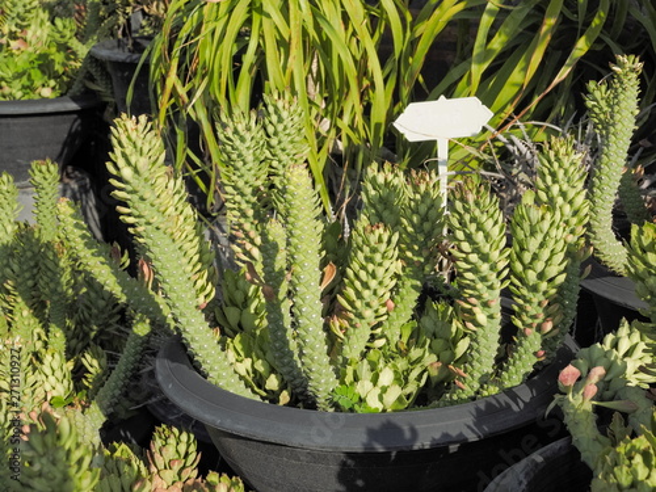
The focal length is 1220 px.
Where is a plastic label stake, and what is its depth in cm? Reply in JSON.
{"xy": [442, 125], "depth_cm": 99.0}
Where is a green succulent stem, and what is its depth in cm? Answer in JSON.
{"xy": [171, 242], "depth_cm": 83.6}
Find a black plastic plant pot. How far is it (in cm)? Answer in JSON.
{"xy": [126, 72], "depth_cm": 142.6}
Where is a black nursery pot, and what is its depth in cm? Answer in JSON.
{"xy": [612, 297], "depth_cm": 95.2}
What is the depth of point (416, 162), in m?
1.26
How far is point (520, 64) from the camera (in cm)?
117.3
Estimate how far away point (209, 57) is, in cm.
117.4
